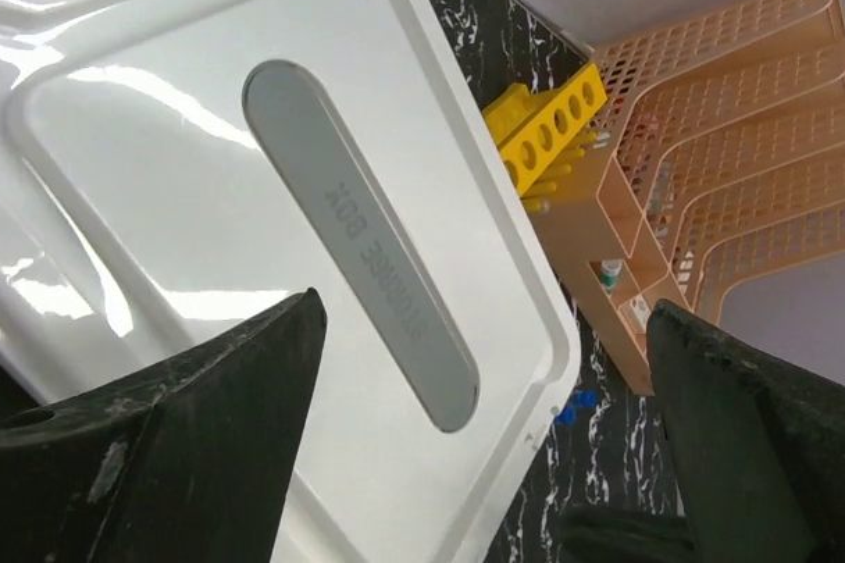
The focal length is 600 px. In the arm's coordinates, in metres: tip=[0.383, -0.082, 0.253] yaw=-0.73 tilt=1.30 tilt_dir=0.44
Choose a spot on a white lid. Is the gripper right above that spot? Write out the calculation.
White lid: pixel (113, 232)
Where the gripper would land: (283, 324)
Offset right in the image ~ -0.055 m
Offset up in the image ~ 0.021 m
Image right, in the arm's axes = (cos(yaw), sin(yaw)) = (cos(-0.73), sin(-0.73)) = (0.745, -0.667)
Image up, in the arm's axes = (-sin(yaw), cos(yaw)) = (0.667, 0.745)
Move = offset right * image right + offset up * image up = -0.055 * (0.745, -0.667) + 0.021 * (0.667, 0.745) = (-0.027, 0.052) m
Goal = tip + move = (0.383, -0.082) + (-0.027, 0.052) = (0.356, -0.030) m
Distance to move = sqrt((-0.027)**2 + 0.052**2) = 0.059 m
Lined up (within 0.02 m)? 0.059 >= 0.02, so no
